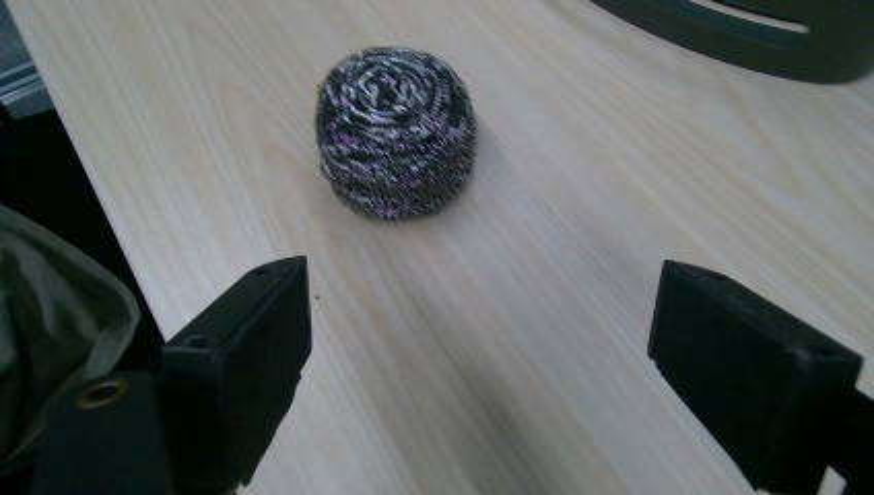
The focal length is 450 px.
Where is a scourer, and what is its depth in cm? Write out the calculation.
Location: (398, 128)
Endpoints: (395, 48), (395, 219)
Apparent size = 219 − 48 = 171 px
True size ≈ 6.2 cm
Depth = focal length × true size ÷ apparent size = 450 × 6.2 ÷ 171 = 16.3 cm
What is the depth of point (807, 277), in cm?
16.9
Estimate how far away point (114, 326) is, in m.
0.27
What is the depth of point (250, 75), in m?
0.20
